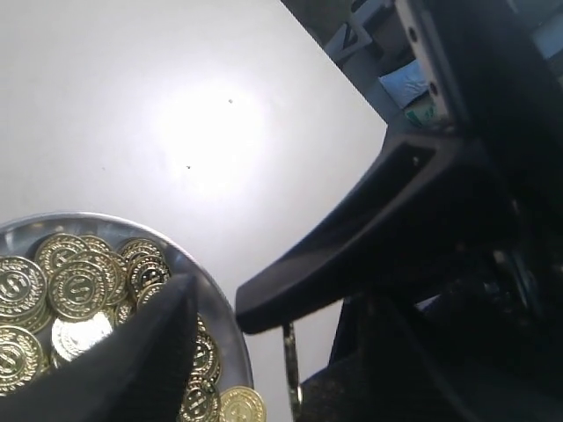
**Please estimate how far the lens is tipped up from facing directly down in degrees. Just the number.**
56

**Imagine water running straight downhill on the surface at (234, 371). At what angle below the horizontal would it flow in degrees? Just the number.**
30

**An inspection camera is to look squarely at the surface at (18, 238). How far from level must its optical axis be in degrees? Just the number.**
62

